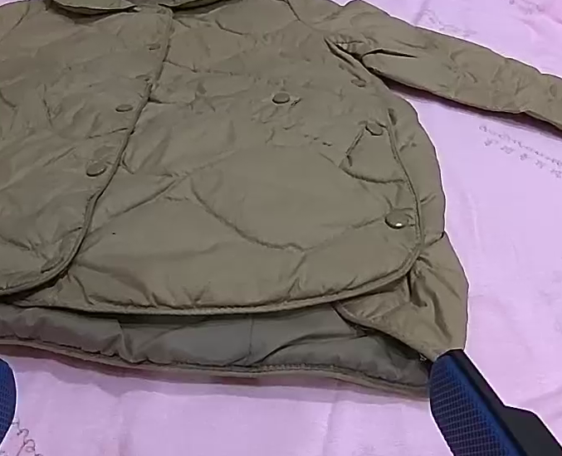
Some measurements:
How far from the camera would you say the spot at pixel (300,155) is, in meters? Approximately 0.328 m.
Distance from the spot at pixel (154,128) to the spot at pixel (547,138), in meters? Approximately 0.355 m.
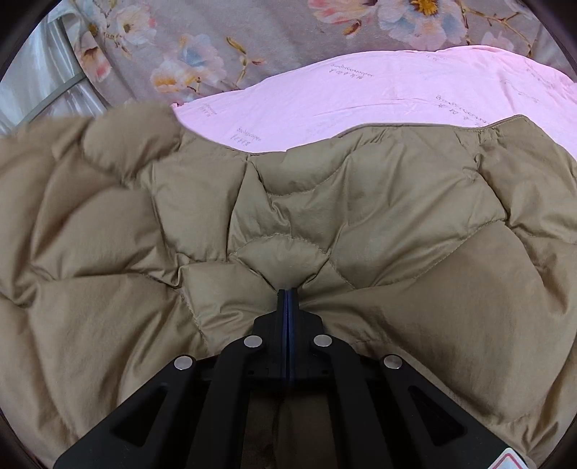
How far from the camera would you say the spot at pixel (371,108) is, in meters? Approximately 0.253 m.
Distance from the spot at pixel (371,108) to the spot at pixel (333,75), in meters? Approximately 0.156 m.
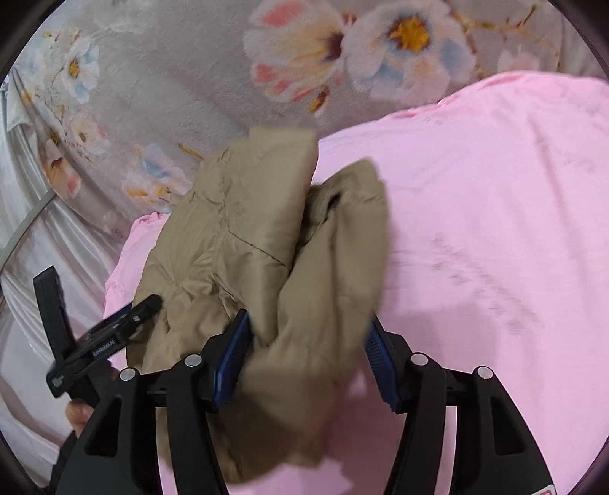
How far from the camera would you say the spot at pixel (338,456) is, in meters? Approximately 0.117 m.
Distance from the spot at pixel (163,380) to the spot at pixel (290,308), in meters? Approximately 0.065 m.
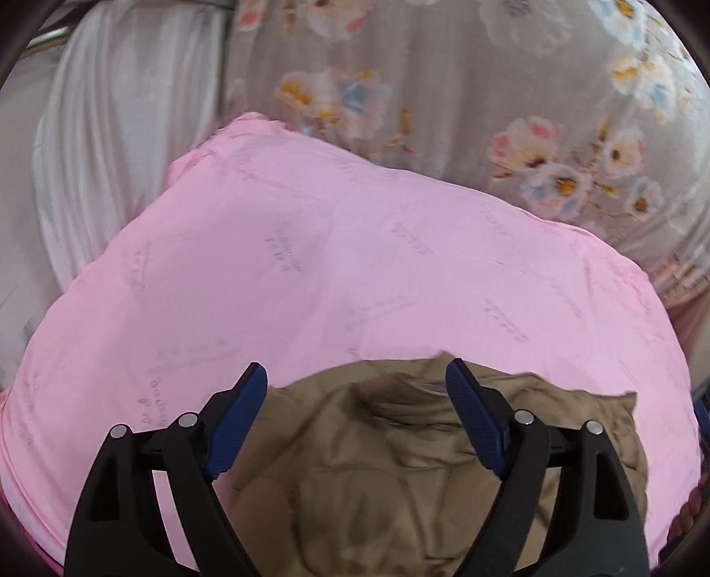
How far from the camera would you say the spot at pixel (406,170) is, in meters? Approximately 0.654 m.
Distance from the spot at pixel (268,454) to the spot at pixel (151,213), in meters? Approximately 0.439 m.
